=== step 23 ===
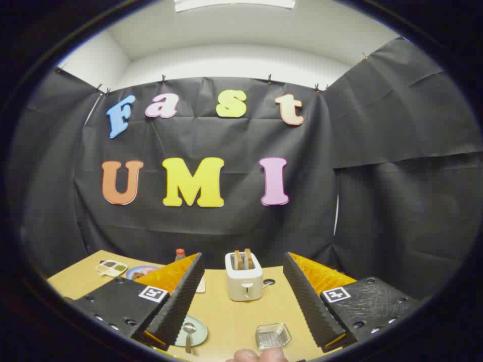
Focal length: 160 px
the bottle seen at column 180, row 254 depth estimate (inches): 19.4
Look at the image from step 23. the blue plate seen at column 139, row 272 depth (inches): 20.5
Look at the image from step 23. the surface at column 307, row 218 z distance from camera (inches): 33.7
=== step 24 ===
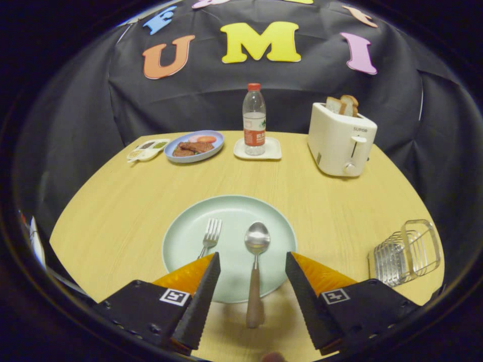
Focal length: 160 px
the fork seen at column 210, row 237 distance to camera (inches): 9.6
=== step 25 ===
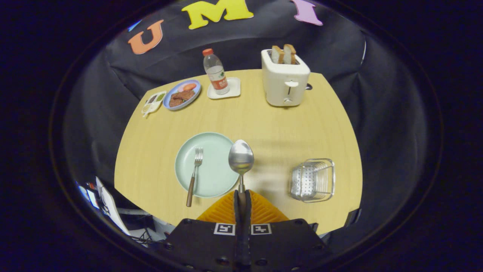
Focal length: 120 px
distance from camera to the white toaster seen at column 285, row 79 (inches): 10.7
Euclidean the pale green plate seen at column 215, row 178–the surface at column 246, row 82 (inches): 17.9
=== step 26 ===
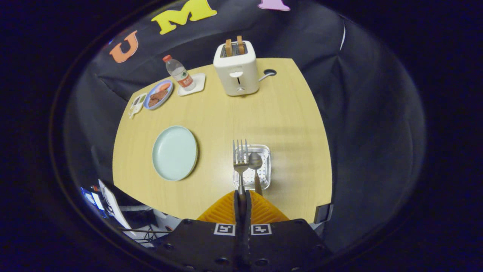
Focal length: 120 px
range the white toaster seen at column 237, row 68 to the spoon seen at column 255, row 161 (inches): 11.5
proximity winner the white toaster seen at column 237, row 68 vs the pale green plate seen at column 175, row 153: white toaster
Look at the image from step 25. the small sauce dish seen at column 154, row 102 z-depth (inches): 19.2
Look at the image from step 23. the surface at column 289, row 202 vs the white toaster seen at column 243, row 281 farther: surface at column 289, row 202
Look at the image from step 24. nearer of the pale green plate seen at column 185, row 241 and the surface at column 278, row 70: pale green plate seen at column 185, row 241
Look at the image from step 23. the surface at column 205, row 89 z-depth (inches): 37.3
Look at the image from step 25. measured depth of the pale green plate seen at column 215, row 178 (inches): 12.2
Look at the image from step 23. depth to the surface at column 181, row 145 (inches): 34.4
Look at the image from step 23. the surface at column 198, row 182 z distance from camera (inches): 34.0
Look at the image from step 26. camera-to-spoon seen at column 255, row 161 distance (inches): 12.3
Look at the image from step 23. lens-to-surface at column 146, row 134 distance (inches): 33.5
